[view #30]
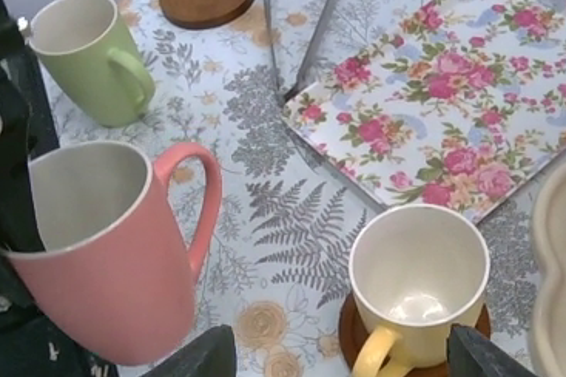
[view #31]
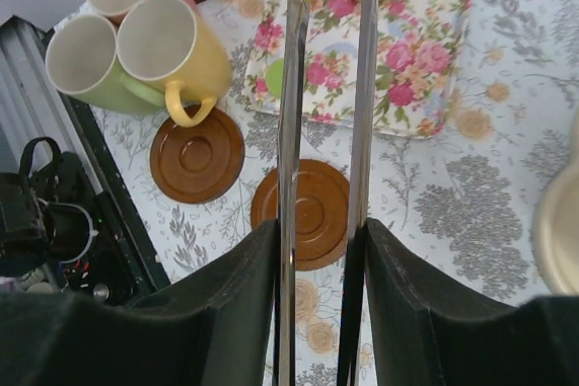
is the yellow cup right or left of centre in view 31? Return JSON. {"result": "left"}
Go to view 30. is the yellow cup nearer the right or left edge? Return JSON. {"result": "right"}
